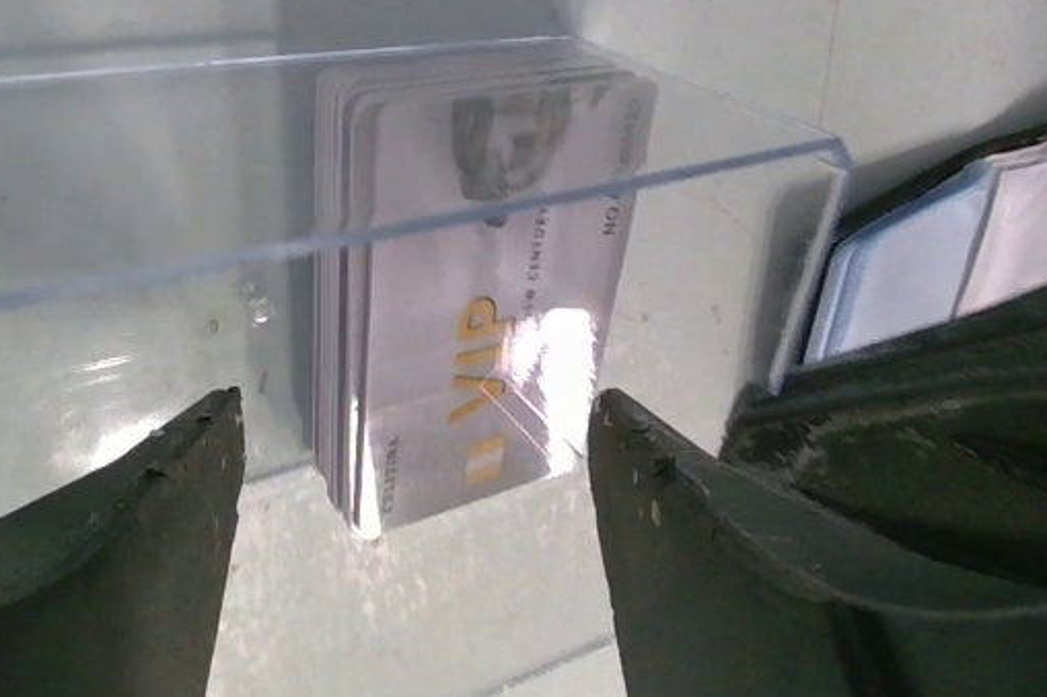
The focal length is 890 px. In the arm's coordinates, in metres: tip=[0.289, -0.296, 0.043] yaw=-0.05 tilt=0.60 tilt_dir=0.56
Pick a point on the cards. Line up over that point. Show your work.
Cards: at (482, 276)
Where the gripper would land: (388, 382)
Offset right in the image ≈ 0.019 m
Offset up in the image ≈ 0.016 m
Image right, in the arm's axes = (cos(yaw), sin(yaw)) = (cos(-0.05), sin(-0.05)) = (0.999, -0.050)
Image up, in the arm's axes = (-sin(yaw), cos(yaw)) = (0.050, 0.999)
Move = offset right × image right + offset up × image up = 0.019 × (0.999, -0.050) + 0.016 × (0.050, 0.999) = (0.020, 0.015) m
New position = tip + move = (0.289, -0.296) + (0.020, 0.015) = (0.309, -0.281) m
Distance to move = √(0.020² + 0.015²) = 0.025 m
Lined up to begin with (within 0.02 m)? 0.025 ≥ 0.02, so no
